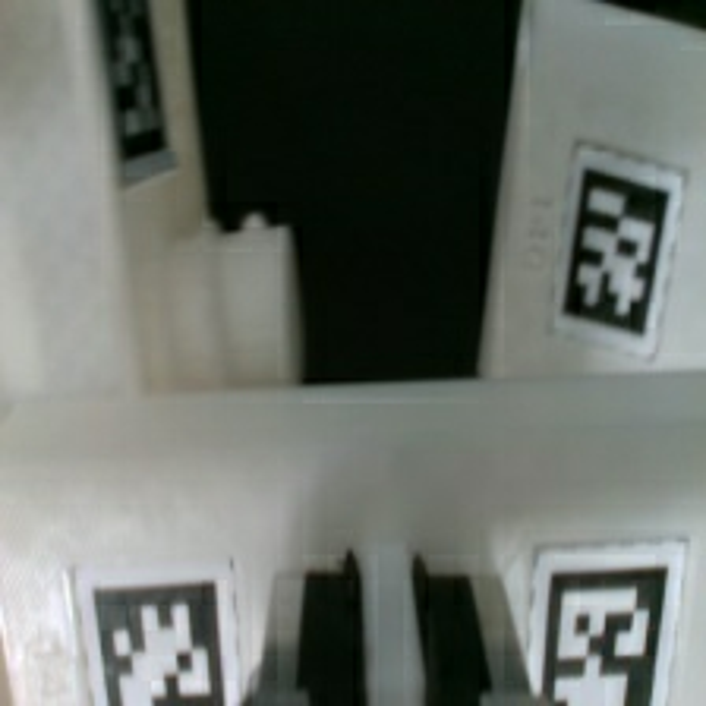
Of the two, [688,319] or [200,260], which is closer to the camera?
[200,260]

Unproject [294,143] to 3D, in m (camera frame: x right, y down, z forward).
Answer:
(-0.016, -0.029, 0.127)

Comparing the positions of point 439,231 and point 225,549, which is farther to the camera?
point 439,231

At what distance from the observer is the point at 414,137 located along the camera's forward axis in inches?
4.96

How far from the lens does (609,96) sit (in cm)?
11.0

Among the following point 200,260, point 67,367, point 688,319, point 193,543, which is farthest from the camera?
point 67,367

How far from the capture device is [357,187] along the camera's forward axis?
0.129m

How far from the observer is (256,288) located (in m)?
0.096

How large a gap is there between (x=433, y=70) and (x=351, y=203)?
0.027 meters

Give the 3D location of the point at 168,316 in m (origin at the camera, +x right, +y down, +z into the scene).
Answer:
(-0.036, -0.003, 0.095)

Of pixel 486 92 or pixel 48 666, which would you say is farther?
pixel 486 92

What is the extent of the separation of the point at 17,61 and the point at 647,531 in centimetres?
15.0

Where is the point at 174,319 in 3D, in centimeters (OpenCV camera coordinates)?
(-3.5, -0.3, 9.5)

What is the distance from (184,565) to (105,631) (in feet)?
0.047

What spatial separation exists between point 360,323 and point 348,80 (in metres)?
0.035

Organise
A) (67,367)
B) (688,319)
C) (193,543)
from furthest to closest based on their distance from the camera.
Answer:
(67,367), (688,319), (193,543)

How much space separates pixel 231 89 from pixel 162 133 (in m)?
0.025

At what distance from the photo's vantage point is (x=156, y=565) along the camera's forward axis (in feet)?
0.251

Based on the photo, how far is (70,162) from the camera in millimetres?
129

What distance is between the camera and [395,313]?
134 mm

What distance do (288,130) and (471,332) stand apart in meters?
0.057

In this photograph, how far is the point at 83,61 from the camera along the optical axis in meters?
0.082

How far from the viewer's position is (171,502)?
75 mm
